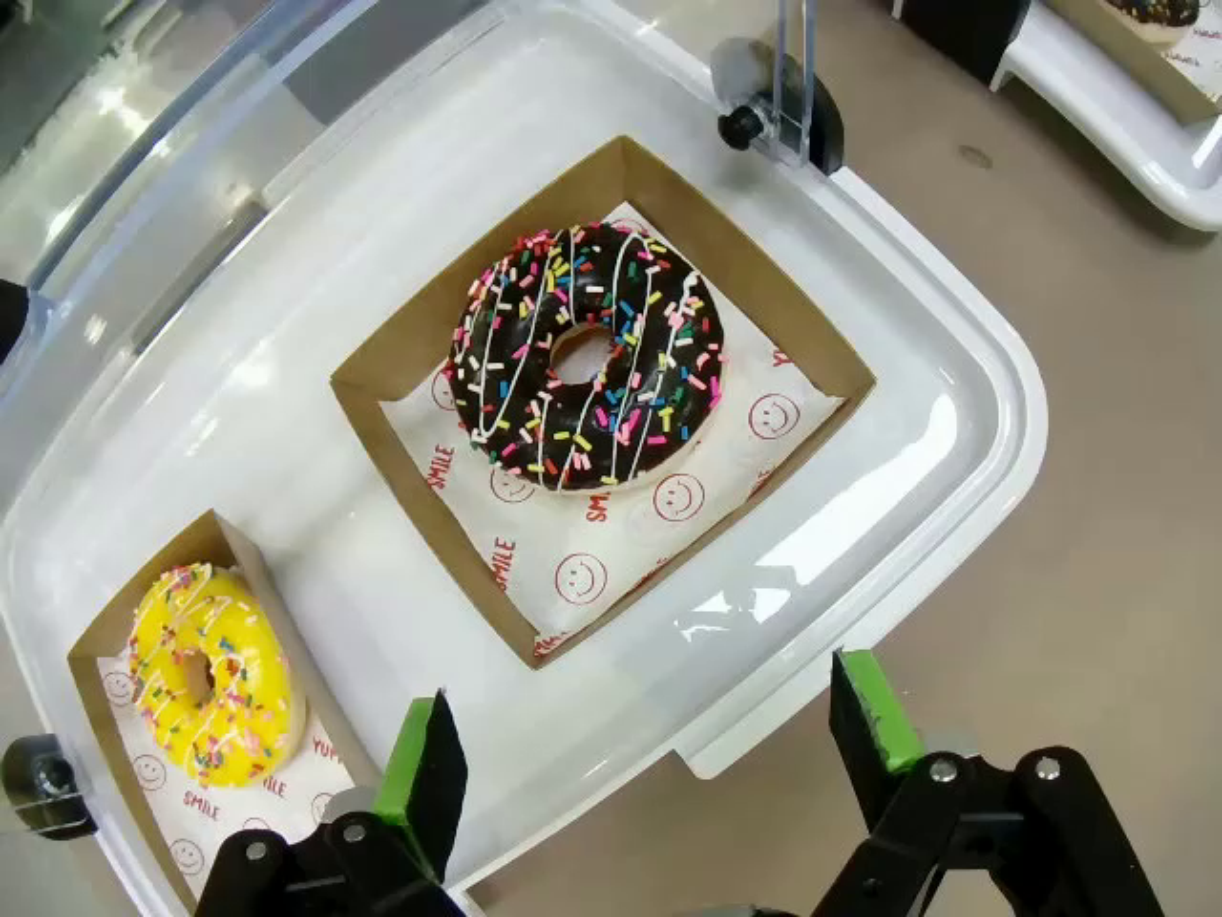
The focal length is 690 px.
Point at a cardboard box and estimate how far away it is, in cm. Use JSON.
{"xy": [617, 172], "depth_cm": 24.3}
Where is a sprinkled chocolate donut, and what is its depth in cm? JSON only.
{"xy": [592, 434], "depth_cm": 21.1}
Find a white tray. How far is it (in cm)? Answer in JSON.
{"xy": [226, 421], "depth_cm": 28.3}
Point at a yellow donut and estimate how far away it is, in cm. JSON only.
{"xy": [222, 707], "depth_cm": 22.8}
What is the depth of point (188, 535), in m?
0.242
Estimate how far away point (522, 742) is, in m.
0.239
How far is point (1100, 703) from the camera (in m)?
0.209
